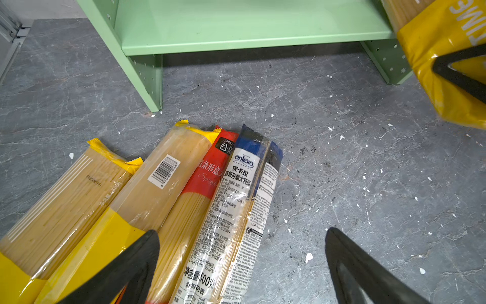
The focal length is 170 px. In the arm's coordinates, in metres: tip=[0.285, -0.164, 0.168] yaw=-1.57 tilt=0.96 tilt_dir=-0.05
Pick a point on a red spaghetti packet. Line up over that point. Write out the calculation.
Red spaghetti packet: at (203, 182)
Going straight down, the gripper lands at: (234, 242)
Gap right in the picture ≈ -0.043 m
Gap up in the picture ≈ 0.068 m
Picture right, in the arm's axes = (cos(yaw), sin(yaw)) = (cos(-1.57), sin(-1.57)) = (0.001, -1.000)
Picture up, in the arm's axes = (-sin(yaw), cos(yaw)) = (1.000, 0.001)
Move = gap right × picture right + gap up × picture up = -0.043 × (0.001, -1.000) + 0.068 × (1.000, 0.001) = (0.068, 0.043) m
Target = tip + move = (0.285, -0.164) + (0.068, 0.043) = (0.353, -0.121) m
Distance to move = √(0.068² + 0.043²) = 0.080 m
Lined up before moving (within 0.02 m)? 0.080 ≥ 0.02, so no
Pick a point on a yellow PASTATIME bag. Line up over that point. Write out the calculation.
Yellow PASTATIME bag: at (439, 41)
Going straight down, the gripper lands at: (234, 242)
Gap right in the picture ≈ 0.236 m
Gap up in the picture ≈ 0.193 m
Picture right, in the arm's axes = (cos(yaw), sin(yaw)) = (cos(-1.57), sin(-1.57)) = (0.001, -1.000)
Picture up, in the arm's axes = (-sin(yaw), cos(yaw)) = (1.000, 0.001)
Move = gap right × picture right + gap up × picture up = 0.236 × (0.001, -1.000) + 0.193 × (1.000, 0.001) = (0.193, -0.236) m
Target = tip + move = (0.285, -0.164) + (0.193, -0.236) = (0.478, -0.400) m
Distance to move = √(0.193² + (-0.236)²) = 0.305 m
Lined up before moving (within 0.02 m)? 0.305 ≥ 0.02, so no
